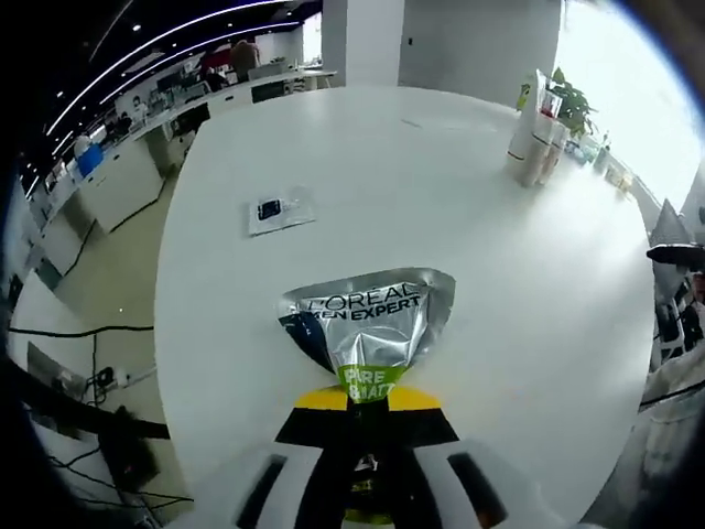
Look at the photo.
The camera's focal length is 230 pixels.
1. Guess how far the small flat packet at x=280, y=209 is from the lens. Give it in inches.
8.2 inches.
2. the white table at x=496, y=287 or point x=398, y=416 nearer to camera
Point x=398, y=416.
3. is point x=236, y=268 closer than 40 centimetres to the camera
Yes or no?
Yes.
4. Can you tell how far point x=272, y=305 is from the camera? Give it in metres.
0.150 metres.
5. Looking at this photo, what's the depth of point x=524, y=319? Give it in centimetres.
14.9 centimetres.
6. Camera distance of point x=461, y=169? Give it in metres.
0.275 metres.
